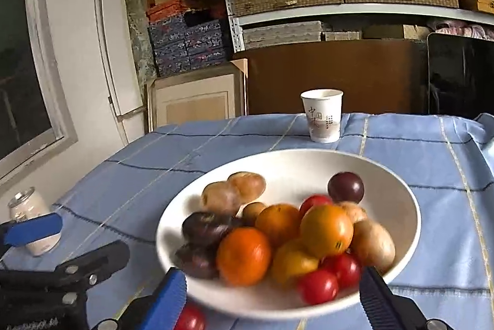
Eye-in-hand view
**In terms of actual size, which is smaller: the orange at (245, 249) or the paper cup?**
orange

**Toward the orange at (245, 249): must the paper cup shift left or right in the frame?**
left

**Suppose the orange at (245, 249) doesn't move. Would the paper cup have to travel farther from the camera or closer to the camera to reach it?**
closer

**Camera-relative depth: does the red tomato at (316, 286) move closer or farther to get to the white bowl at (295, 173)?**
farther

**Please state whether the orange at (245, 249) is down or up from the paper cup in the image frame.**
down

**Judging by the image, which way, down or up, should the orange at (245, 249) go to reach the white bowl at (295, 173)?**
up

